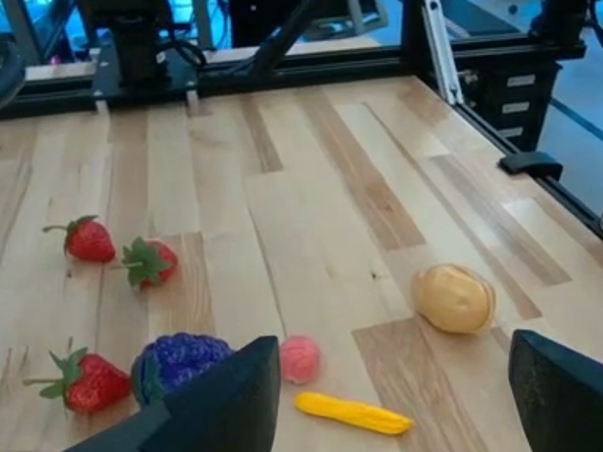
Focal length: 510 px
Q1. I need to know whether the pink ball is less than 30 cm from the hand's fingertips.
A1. Yes

